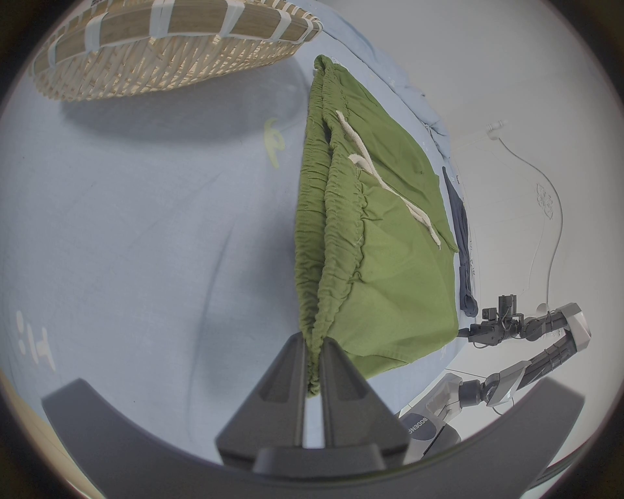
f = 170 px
Q: From this vantage point, how far off is the spot at (365, 180)? Use centimeters. Just the number.
A: 12.7
Q: The spot at (165, 213) — depth? Use centimeters. Just the number.
A: 7.5
Q: Need depth of the spot at (452, 227) from the camera. Use centimeters. Just the number.
A: 49.1
Q: Please report how much more distance separates the camera from the spot at (423, 376) than from the spot at (346, 195). Use centimeters. Just the number.
A: 12.2
Q: What distance is the spot at (286, 349) from the camera at? Use centimeters. Just the number.
A: 7.4
Q: Find the depth of the spot at (411, 115). Use centimeters. Just the number.
A: 50.3
Q: Measure the straight-line distance from the spot at (411, 115) to the spot at (286, 349). Use centimeters. Just the number.
A: 83.7
